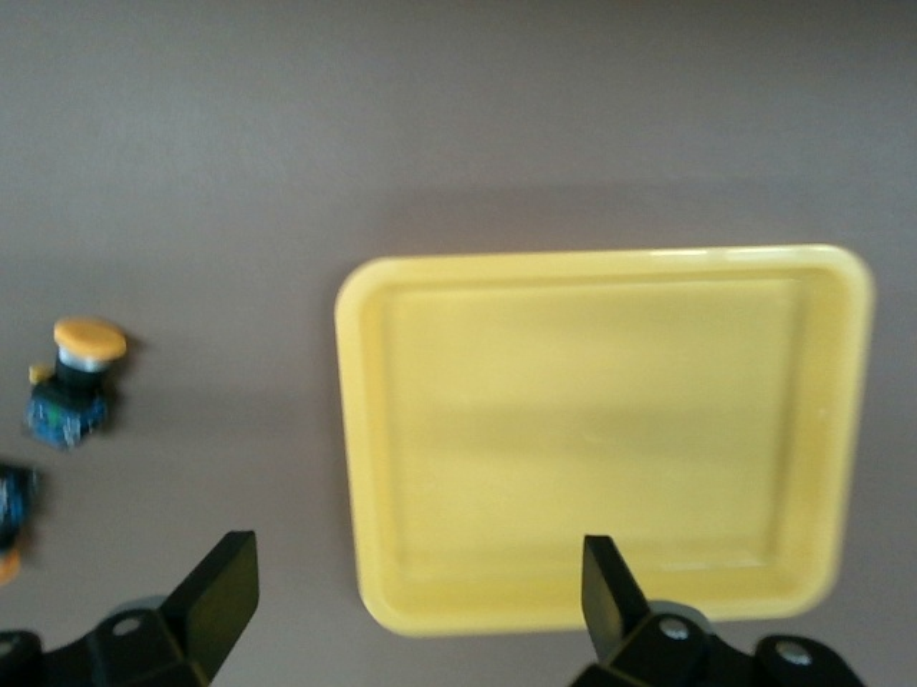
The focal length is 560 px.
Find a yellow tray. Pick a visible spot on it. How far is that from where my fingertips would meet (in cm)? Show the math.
Where the fingertips would meet: pixel (425, 547), depth ≈ 16.4 cm
Yellow tray: pixel (602, 430), depth ≈ 38.6 cm
Forward = object depth − fingertip depth = 38.6 − 16.4 = 22.2 cm
Right of the fingertips ≈ 10.8 cm
Down from the fingertips ≈ -0.1 cm
Total distance = √(forward² + right² + down²) = √(22.2² + 10.8² + (-0.1)²) = 24.7 cm
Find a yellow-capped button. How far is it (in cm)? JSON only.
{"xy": [79, 381], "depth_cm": 35.3}
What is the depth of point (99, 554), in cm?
40.0
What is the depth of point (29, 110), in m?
0.333
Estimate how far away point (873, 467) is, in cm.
39.6
